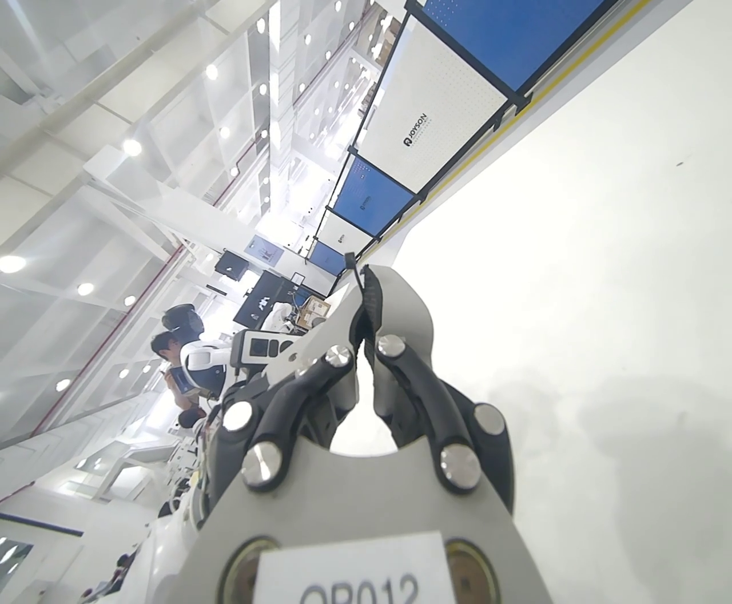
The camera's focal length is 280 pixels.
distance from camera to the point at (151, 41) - 13.0 feet.
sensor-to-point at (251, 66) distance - 17.6 feet.
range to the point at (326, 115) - 20.7 feet.
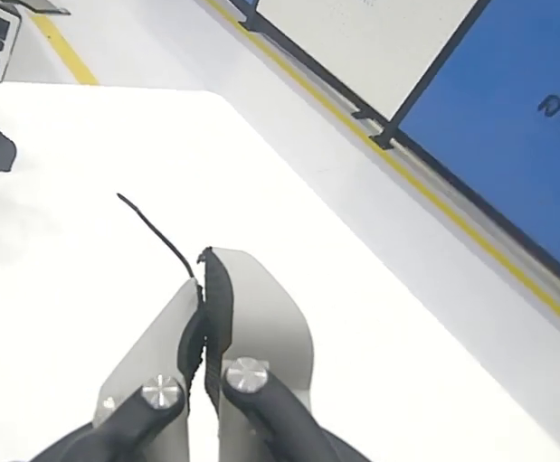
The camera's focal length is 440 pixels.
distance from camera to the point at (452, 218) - 7.5 feet.
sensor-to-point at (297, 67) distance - 9.3 feet.
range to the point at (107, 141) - 1.7 feet.
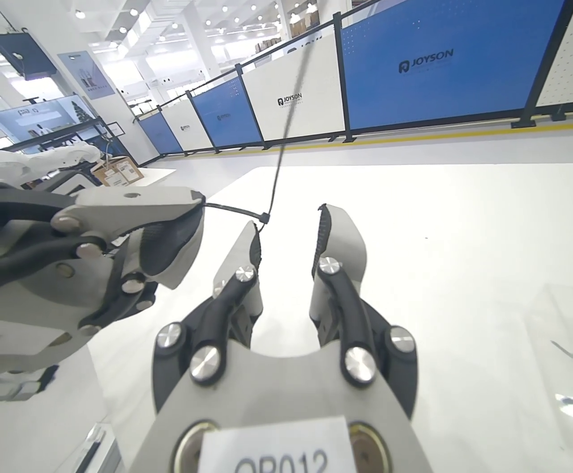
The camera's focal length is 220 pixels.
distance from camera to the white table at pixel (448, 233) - 0.9 feet.
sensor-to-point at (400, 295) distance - 0.7 feet.
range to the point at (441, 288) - 0.7 feet.
